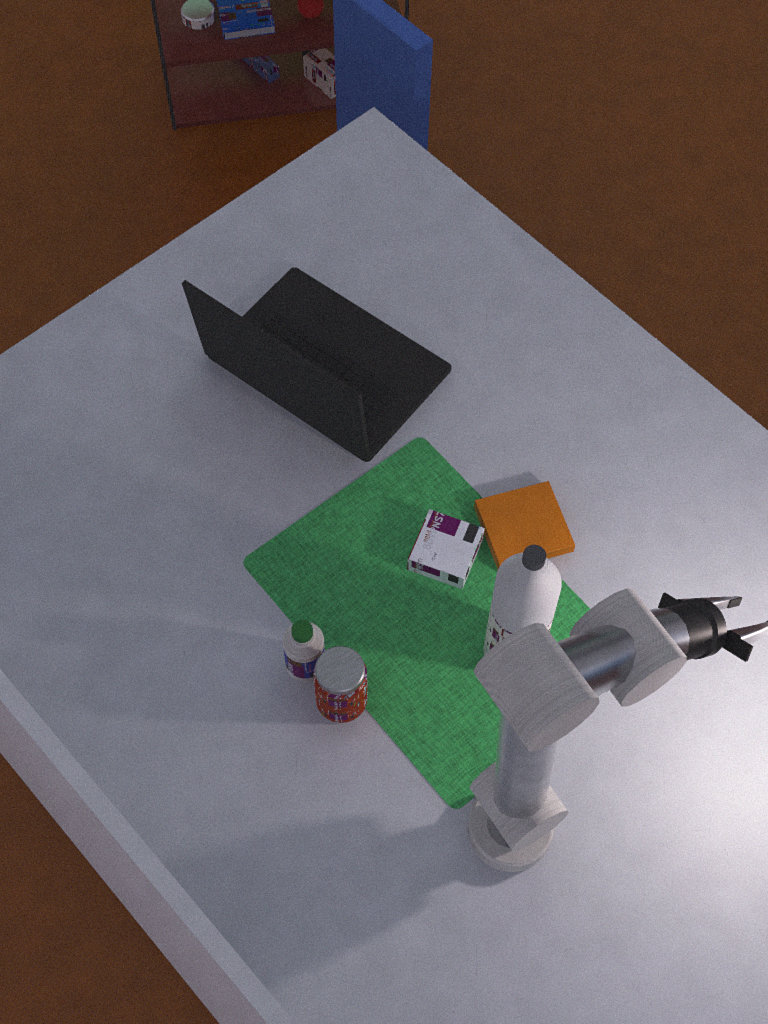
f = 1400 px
<question>Would you say the bottle located at (302, 649) sits under 5 feet away from the camera? Write 1 for yes and 0 for no.</question>
<answer>0</answer>
<question>Need depth of the box located at (445, 549) from the camera.</question>
<answer>In camera coordinates, the box located at (445, 549) has a depth of 6.9 feet.</answer>
<question>camera distance: pixel (318, 345) less than the jar located at (340, 684)? Write 1 for yes and 0 for no.</question>
<answer>0</answer>
